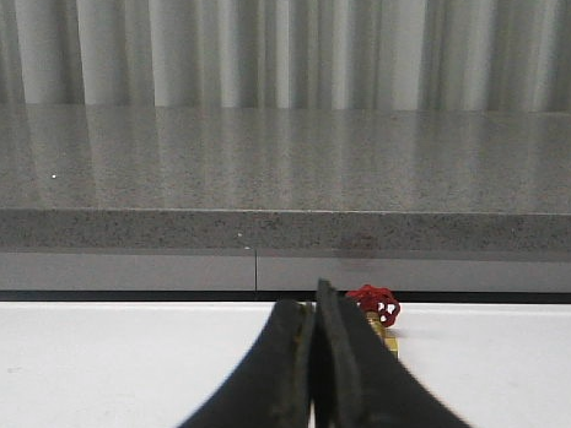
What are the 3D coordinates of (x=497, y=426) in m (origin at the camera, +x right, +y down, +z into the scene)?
(0.149, 0.148, 0.421)

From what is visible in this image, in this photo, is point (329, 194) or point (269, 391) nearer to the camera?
point (269, 391)

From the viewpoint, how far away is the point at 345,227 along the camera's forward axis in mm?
567

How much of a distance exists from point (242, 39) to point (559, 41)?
0.590 m

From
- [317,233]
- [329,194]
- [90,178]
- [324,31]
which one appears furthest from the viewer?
[324,31]

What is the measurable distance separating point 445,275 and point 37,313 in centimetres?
39.6

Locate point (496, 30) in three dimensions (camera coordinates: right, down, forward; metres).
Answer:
(0.392, -0.342, 1.099)

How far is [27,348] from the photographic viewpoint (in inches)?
20.91

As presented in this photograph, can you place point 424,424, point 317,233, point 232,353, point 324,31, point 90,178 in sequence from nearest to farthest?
point 424,424 → point 232,353 → point 317,233 → point 90,178 → point 324,31

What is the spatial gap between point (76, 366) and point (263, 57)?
772 millimetres

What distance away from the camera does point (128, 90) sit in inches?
46.48

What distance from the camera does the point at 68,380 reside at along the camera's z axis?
0.485 meters

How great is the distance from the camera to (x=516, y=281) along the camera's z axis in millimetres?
596

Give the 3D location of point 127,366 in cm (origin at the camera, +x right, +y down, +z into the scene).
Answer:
(-12.9, 12.4, 50.3)

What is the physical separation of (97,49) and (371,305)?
83.7 cm

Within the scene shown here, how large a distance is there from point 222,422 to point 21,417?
1.398 ft

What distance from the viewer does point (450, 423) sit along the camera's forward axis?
75 mm

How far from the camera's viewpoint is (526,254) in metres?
0.564

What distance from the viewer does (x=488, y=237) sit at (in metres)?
0.560

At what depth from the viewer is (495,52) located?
111.5 centimetres

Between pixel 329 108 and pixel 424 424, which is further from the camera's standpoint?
pixel 329 108

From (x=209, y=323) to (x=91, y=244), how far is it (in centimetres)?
13.8

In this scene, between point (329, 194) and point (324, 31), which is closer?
point (329, 194)
